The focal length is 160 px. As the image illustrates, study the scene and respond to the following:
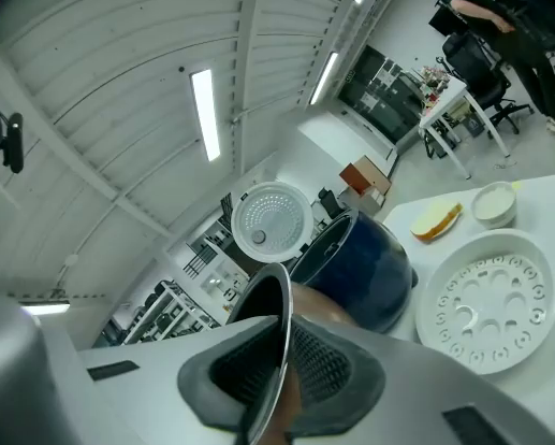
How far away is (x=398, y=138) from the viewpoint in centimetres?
367.3

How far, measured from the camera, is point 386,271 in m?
0.23

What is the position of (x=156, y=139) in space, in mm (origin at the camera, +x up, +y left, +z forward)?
(1005, 1437, 1588)

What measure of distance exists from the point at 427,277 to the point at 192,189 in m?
3.39

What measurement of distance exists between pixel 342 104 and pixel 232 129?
3.50m

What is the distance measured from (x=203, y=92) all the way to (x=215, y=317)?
3.24 m

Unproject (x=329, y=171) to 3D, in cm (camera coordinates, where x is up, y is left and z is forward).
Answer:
(115.4, -114.0, 346.5)

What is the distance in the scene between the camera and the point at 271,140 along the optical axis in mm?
3859

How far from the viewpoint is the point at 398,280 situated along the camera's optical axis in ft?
0.76

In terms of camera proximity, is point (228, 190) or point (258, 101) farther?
point (228, 190)

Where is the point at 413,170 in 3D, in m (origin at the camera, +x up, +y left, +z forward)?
(1.029, -2.531, 2.427)

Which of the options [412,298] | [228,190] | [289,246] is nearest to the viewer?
[412,298]

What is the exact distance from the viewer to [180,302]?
2.19m

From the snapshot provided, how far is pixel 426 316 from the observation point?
174 millimetres

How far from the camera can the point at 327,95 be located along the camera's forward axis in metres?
3.67

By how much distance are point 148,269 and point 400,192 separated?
524.9 centimetres

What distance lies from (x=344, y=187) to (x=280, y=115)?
7.069ft

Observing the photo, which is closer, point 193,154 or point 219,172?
point 193,154

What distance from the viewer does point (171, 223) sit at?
3010 mm

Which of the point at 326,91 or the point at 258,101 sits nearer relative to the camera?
the point at 258,101

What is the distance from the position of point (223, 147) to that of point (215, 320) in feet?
10.29

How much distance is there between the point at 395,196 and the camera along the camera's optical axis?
2.45 meters

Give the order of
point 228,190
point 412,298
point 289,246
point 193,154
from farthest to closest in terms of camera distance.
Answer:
point 228,190 > point 193,154 > point 289,246 > point 412,298
